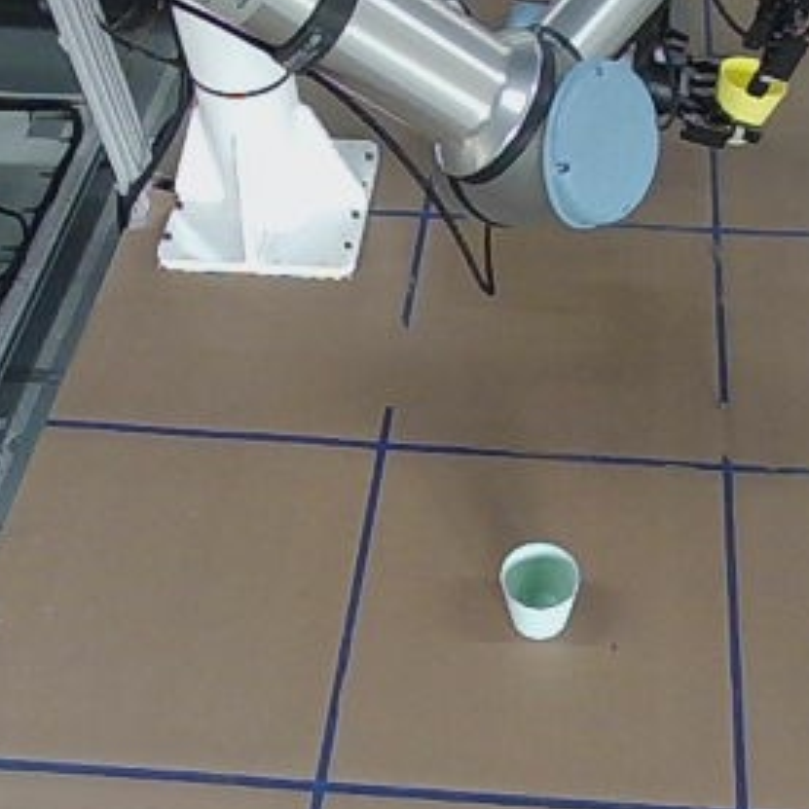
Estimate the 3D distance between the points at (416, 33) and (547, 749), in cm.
65.5
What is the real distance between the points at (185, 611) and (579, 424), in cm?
48.8
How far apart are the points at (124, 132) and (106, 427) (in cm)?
40.0
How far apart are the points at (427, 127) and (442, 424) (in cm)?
55.3
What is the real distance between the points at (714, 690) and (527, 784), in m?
0.21
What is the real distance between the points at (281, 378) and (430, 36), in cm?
67.1
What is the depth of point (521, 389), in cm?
130.3
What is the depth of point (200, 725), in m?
1.06
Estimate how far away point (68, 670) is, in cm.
109.2
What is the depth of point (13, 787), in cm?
102.3
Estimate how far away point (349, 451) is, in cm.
125.2
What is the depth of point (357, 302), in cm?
138.9
